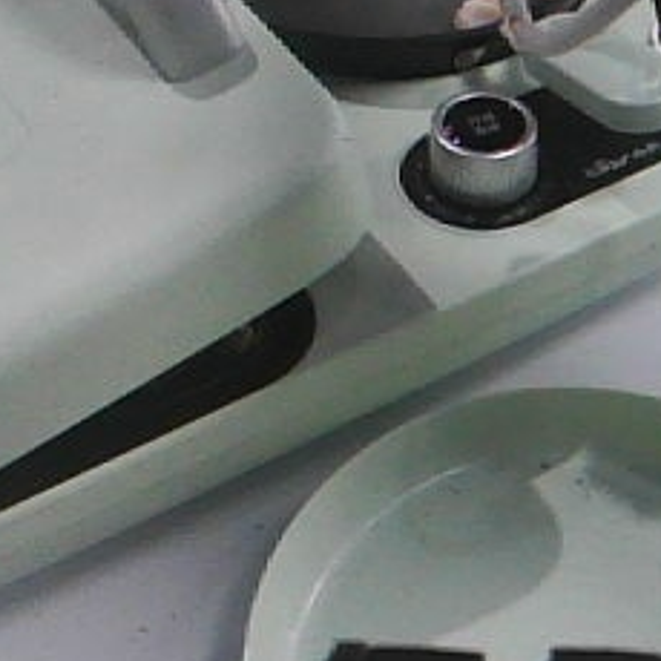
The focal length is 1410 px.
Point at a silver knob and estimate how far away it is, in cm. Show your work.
Position in the image: (481, 133)
Edge pixels: (482, 93), (482, 208)
Span in pixels = 208 - 93 = 115 px
True span ~ 3.6 cm
Depth = focal length * true span / span in pixels = 1410 * 3.6 / 115 = 44.1 cm
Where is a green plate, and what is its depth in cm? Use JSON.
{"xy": [521, 524], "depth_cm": 42.5}
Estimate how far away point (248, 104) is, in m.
0.359
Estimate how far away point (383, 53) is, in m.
0.459
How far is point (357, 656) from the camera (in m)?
0.109
